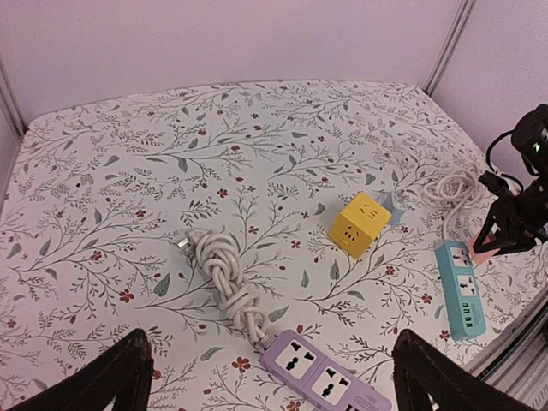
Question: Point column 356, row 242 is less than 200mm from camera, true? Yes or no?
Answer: no

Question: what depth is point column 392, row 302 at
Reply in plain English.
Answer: Point column 392, row 302 has a depth from the camera of 36.6cm.

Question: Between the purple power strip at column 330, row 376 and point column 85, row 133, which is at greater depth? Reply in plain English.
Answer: When the purple power strip at column 330, row 376 and point column 85, row 133 are compared by camera distance, the farther is point column 85, row 133.

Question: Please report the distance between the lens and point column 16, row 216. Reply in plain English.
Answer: The z-distance from the camera to point column 16, row 216 is 35.1cm.

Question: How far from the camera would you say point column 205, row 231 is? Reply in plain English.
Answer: The camera sees point column 205, row 231 at a depth of 37.9cm.

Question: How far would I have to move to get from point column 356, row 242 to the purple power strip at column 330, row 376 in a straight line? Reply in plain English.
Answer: Between point column 356, row 242 and the purple power strip at column 330, row 376, the distance is 18.0cm.

